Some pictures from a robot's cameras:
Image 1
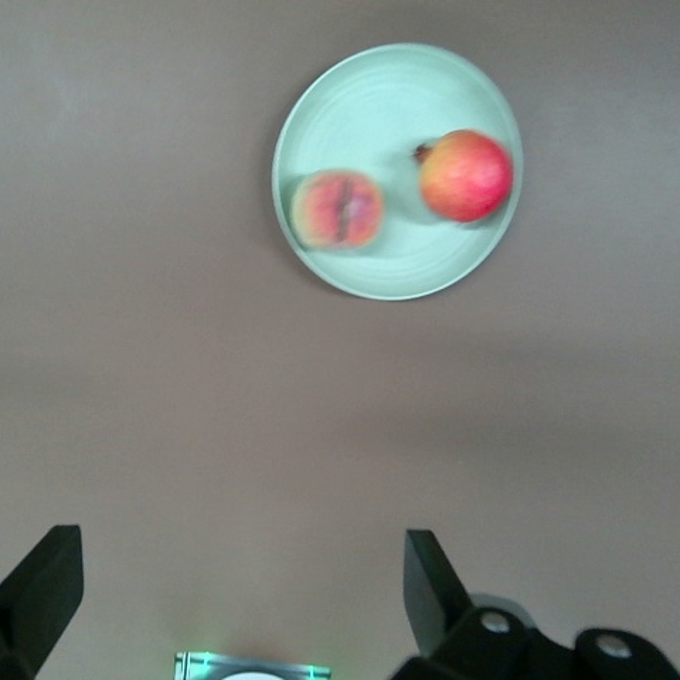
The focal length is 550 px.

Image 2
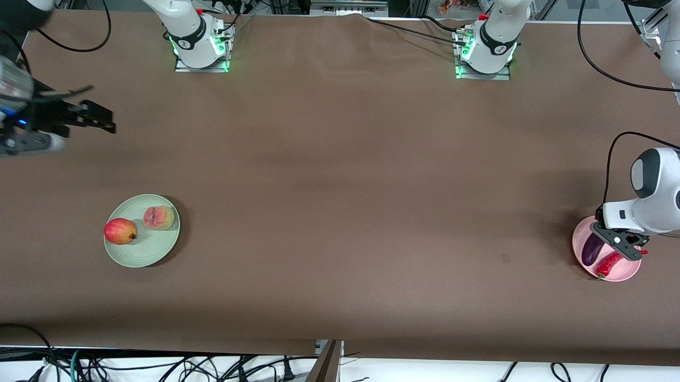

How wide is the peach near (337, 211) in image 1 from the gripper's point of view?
2.9 inches
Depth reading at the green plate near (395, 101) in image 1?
19.8 inches
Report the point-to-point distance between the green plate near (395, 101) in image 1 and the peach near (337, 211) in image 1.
5.9 inches
